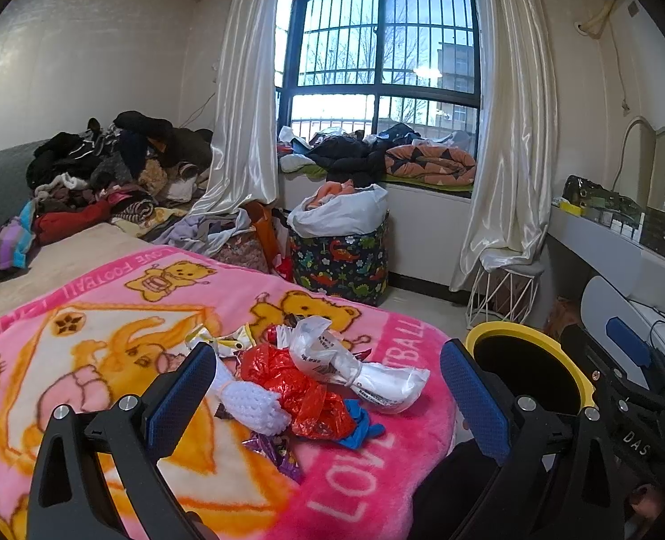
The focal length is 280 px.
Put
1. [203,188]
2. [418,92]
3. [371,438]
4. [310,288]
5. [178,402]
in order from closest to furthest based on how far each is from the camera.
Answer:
[178,402], [371,438], [310,288], [203,188], [418,92]

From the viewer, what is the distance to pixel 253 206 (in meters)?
1.667

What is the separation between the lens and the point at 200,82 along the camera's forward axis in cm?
181.8

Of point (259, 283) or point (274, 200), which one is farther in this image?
point (274, 200)

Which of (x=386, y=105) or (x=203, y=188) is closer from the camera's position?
(x=203, y=188)

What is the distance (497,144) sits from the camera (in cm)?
107.2

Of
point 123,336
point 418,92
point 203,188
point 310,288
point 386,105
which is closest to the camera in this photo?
point 123,336

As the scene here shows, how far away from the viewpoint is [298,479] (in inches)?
8.16

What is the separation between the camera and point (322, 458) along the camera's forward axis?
232 mm

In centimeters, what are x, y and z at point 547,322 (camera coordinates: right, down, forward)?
(116.2, 28.1, 112.9)

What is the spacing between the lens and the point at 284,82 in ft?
7.309

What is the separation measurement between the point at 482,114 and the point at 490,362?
54.18 inches

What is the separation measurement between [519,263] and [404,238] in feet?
2.341

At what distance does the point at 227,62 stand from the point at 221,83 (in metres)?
0.178

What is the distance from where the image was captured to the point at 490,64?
3.027 feet

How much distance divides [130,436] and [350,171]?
162.3 cm

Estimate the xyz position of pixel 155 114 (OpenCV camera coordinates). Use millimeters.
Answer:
(-1576, -1406, 1794)

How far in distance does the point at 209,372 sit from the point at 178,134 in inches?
79.93

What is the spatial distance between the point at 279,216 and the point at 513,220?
1.452m

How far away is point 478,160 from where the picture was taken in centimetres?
115.2

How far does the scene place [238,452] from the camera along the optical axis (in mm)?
223

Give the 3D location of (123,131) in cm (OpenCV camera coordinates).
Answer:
(-125.5, -83.9, 114.2)

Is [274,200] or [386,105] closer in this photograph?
[274,200]
